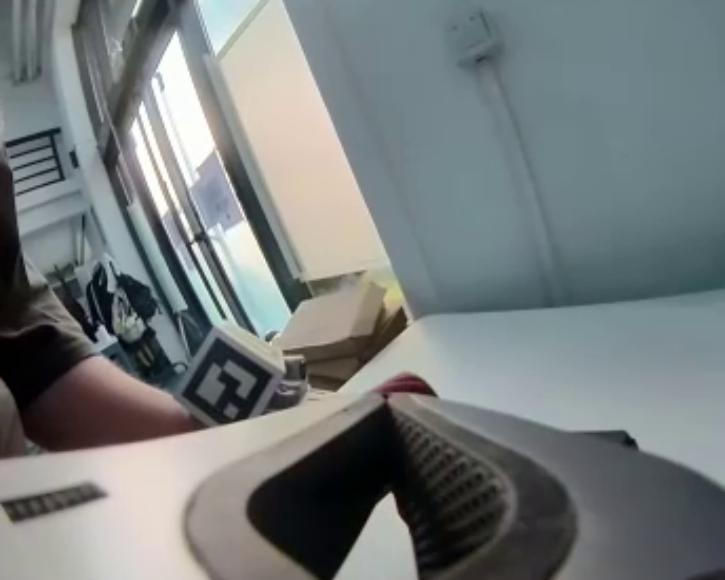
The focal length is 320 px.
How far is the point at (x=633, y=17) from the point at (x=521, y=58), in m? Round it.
Just about 0.20 m.
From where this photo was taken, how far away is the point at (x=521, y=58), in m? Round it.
That's 0.42 m.
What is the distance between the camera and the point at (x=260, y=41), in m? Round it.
1.04 m.
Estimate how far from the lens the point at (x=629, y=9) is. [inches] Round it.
11 in.
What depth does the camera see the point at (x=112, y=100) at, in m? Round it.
It's roughly 1.90 m from the lens.
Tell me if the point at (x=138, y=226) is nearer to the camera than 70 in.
No.
